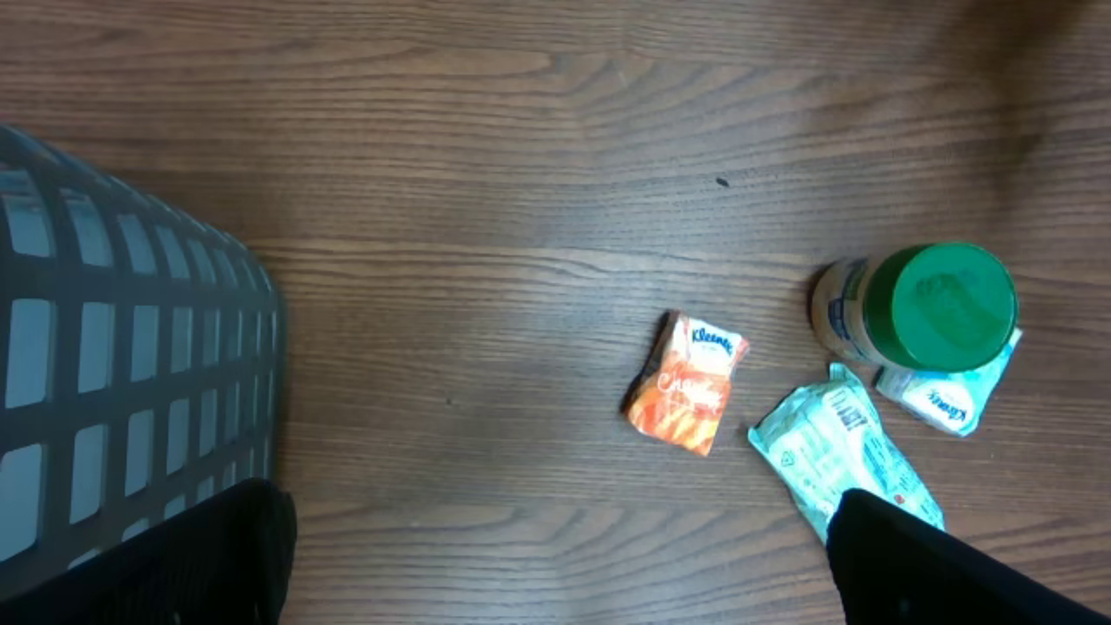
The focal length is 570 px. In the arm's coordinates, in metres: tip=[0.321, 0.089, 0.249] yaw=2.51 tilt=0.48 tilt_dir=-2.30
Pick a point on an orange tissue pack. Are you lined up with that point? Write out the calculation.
Orange tissue pack: at (681, 388)
Spot straight below the gripper: (535, 375)
Error right in the image ~ 0.085 m
Error up in the image ~ -0.004 m
Image right, in the arm's axes = (cos(yaw), sin(yaw)) = (cos(2.51), sin(2.51)) = (-0.807, 0.590)
Image up, in the arm's axes = (-sin(yaw), cos(yaw)) = (-0.590, -0.807)
Move = error right * image right + error up * image up = 0.085 * (-0.807, 0.590) + (-0.004) * (-0.590, -0.807) = (-0.066, 0.053) m
Target = tip + move = (0.321, 0.089) + (-0.066, 0.053) = (0.255, 0.142) m
Length of the move = sqrt((-0.066)**2 + 0.053**2) = 0.085 m
Lined up (within 0.02 m)? 0.085 >= 0.02, so no
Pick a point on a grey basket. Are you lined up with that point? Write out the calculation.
Grey basket: at (144, 306)
Spot straight below the gripper: (535, 375)
Error right in the image ~ -0.137 m
Error up in the image ~ 0.038 m
Image right, in the arm's axes = (cos(yaw), sin(yaw)) = (cos(2.51), sin(2.51)) = (-0.807, 0.590)
Image up, in the arm's axes = (-sin(yaw), cos(yaw)) = (-0.590, -0.807)
Move = error right * image right + error up * image up = -0.137 * (-0.807, 0.590) + 0.038 * (-0.590, -0.807) = (0.088, -0.111) m
Target = tip + move = (0.321, 0.089) + (0.088, -0.111) = (0.409, -0.022) m
Length of the move = sqrt(0.088**2 + (-0.111)**2) = 0.142 m
Lined up (within 0.02 m)? 0.142 >= 0.02, so no
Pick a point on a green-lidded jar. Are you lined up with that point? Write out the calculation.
Green-lidded jar: at (915, 306)
Spot straight below the gripper: (535, 375)
Error right in the image ~ 0.187 m
Error up in the image ~ 0.043 m
Image right, in the arm's axes = (cos(yaw), sin(yaw)) = (cos(2.51), sin(2.51)) = (-0.807, 0.590)
Image up, in the arm's axes = (-sin(yaw), cos(yaw)) = (-0.590, -0.807)
Move = error right * image right + error up * image up = 0.187 * (-0.807, 0.590) + 0.043 * (-0.590, -0.807) = (-0.176, 0.076) m
Target = tip + move = (0.321, 0.089) + (-0.176, 0.076) = (0.145, 0.165) m
Length of the move = sqrt((-0.176)**2 + 0.076**2) = 0.192 m
Lined up (within 0.02 m)? 0.192 >= 0.02, so no
